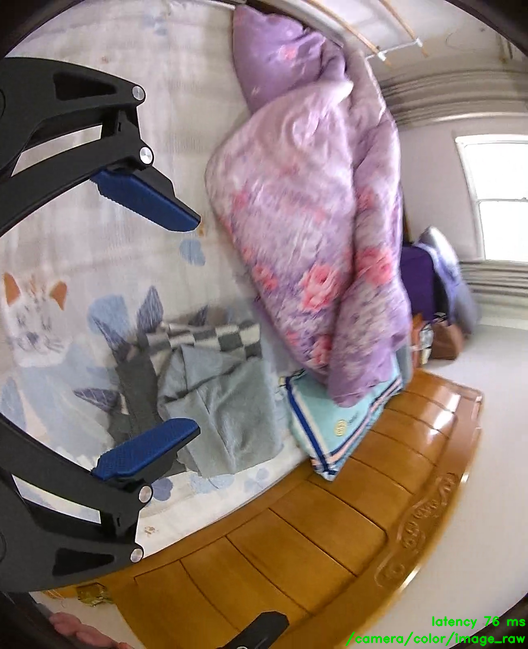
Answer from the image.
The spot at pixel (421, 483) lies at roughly 64.2 cm from the camera.
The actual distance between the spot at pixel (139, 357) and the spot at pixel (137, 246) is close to 23.0 cm.
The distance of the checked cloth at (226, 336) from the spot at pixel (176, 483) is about 43.7 cm.
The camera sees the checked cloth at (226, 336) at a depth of 50.9 cm.
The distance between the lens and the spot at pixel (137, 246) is 45.7 cm.
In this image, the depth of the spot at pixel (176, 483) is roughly 54.3 cm.
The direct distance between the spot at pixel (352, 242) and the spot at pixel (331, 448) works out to 67.7 cm.
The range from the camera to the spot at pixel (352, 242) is 62.8 cm.
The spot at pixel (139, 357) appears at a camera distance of 43.2 cm.
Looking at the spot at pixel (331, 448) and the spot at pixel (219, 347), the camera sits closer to the spot at pixel (219, 347).
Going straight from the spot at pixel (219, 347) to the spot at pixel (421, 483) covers 86.4 cm.
